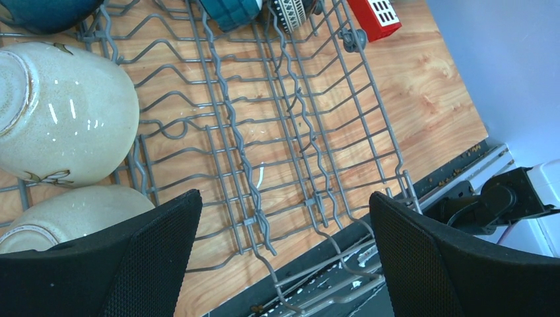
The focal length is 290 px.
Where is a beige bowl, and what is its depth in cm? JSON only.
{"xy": [70, 109], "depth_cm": 19.4}
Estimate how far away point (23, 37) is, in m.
0.269
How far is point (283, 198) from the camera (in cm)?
35.7
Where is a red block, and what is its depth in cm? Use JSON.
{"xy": [374, 19], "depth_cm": 48.7}
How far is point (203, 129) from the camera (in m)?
0.328
